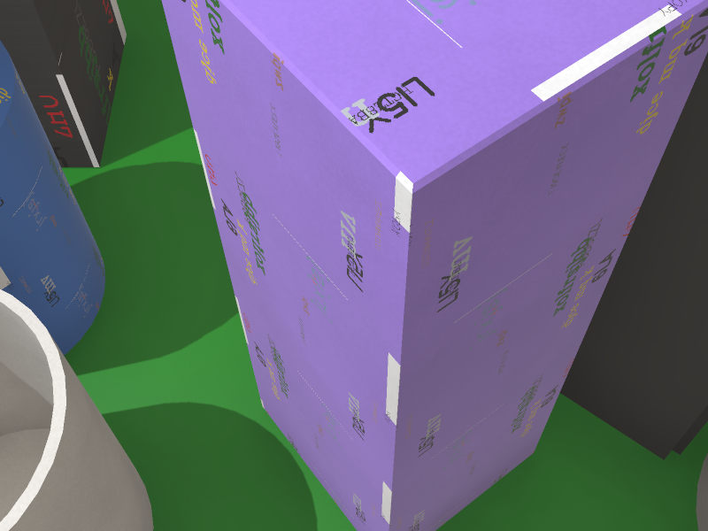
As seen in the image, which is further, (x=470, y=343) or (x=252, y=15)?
(x=470, y=343)

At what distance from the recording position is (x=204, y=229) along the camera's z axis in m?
0.366

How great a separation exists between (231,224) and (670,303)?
12.3 cm

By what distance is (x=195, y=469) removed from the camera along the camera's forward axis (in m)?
0.312

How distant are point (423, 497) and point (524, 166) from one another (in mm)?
141

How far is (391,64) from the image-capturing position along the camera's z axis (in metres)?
0.132

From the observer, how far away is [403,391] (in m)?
0.177

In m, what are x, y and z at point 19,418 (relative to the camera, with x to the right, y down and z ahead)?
(-0.114, 0.052, 0.308)

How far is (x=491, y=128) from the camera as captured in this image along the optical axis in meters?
0.126

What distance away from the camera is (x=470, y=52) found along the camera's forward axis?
0.134 meters

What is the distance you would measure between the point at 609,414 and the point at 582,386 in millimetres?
14

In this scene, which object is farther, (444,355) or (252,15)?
(444,355)

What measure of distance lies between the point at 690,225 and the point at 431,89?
11.8 cm

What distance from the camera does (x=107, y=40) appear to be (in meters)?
0.394

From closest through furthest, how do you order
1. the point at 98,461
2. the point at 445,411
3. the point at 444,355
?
the point at 444,355
the point at 445,411
the point at 98,461

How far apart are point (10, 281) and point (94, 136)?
0.109m

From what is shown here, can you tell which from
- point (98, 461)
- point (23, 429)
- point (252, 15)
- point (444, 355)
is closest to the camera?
point (252, 15)

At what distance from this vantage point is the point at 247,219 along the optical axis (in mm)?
200

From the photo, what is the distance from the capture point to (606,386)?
0.990ft

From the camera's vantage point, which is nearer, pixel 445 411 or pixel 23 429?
pixel 445 411

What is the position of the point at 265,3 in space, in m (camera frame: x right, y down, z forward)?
(-0.014, -0.041, 0.140)

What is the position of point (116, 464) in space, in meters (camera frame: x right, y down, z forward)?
(-0.069, 0.057, 0.260)

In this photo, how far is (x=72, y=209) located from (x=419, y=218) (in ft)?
0.687
